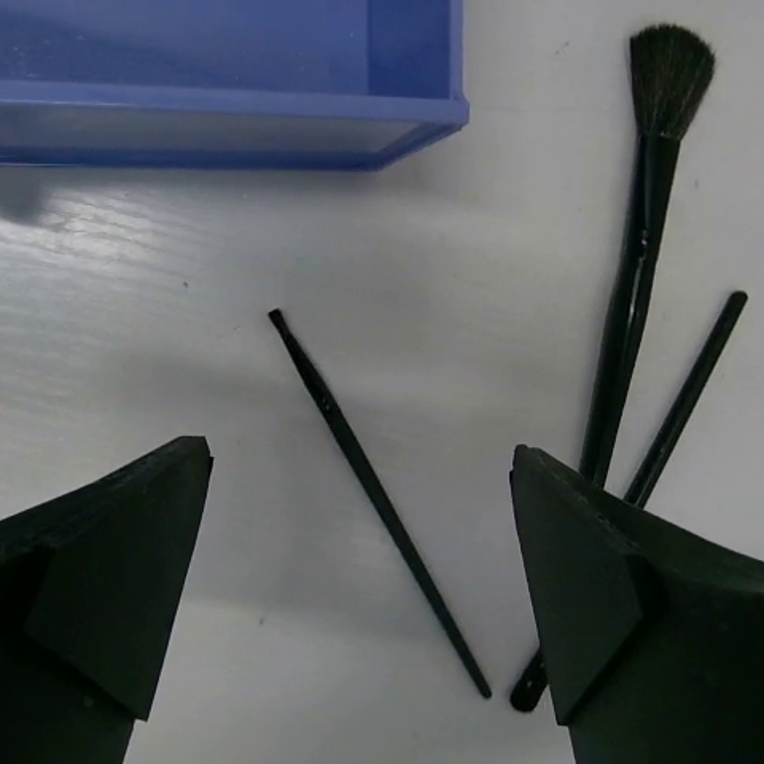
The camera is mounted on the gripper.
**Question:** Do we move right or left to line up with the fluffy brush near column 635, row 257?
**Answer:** I'd say right.

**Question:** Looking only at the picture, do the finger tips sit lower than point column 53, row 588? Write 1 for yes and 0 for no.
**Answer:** 0.

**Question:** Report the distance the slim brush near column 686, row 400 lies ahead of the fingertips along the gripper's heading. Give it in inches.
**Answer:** The slim brush near column 686, row 400: 2.4 inches.

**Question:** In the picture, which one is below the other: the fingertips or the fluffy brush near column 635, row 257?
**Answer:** The fingertips appear below the fluffy brush near column 635, row 257 in the picture.

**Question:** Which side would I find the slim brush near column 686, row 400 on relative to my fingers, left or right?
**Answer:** Hmm, right.

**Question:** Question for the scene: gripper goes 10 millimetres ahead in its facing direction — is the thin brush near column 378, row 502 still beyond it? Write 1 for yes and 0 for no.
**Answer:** 1

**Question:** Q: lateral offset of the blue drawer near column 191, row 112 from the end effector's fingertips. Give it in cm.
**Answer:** For the blue drawer near column 191, row 112: 2.9 centimetres left.

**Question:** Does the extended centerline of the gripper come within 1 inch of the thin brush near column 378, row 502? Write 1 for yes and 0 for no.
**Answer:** 0

